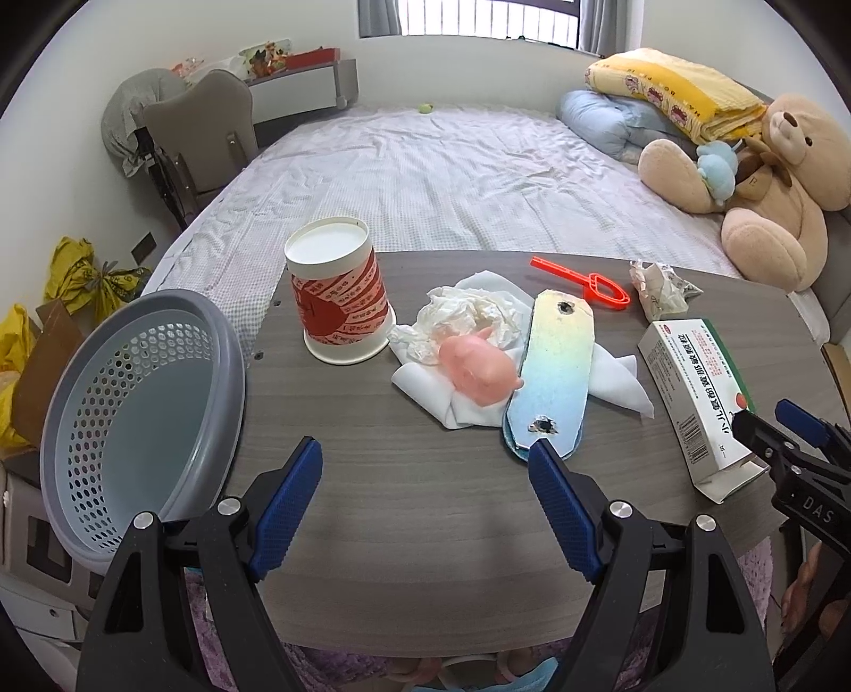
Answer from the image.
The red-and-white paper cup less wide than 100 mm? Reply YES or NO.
YES.

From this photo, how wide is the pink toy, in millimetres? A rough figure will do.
35 mm.

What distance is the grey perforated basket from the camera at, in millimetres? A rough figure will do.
317 mm.

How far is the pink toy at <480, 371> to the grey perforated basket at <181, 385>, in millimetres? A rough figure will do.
358 mm.

